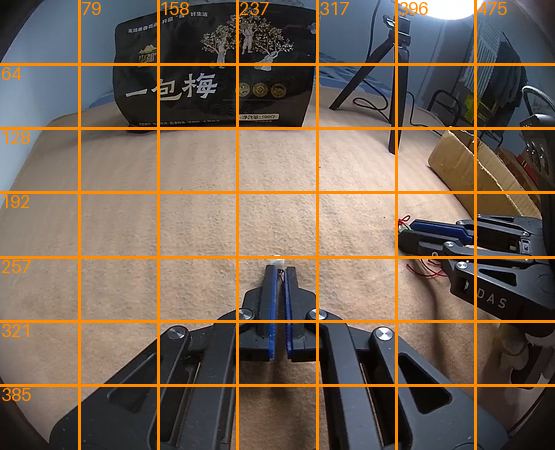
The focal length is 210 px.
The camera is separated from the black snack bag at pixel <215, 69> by 0.18 metres.
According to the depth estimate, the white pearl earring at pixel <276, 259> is 0.12 metres from the camera.
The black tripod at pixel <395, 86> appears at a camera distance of 0.21 metres.
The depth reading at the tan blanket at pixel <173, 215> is 0.14 metres.
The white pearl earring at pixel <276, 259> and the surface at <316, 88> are 0.39 metres apart.
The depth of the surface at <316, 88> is 0.37 metres.
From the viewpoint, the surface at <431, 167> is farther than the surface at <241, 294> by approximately 0.13 metres.
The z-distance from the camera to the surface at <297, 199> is 0.16 metres.
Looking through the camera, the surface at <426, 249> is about 0.12 metres away.
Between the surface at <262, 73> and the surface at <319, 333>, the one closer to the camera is the surface at <319, 333>.
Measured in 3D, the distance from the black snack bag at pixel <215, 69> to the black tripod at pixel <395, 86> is 0.23 metres.
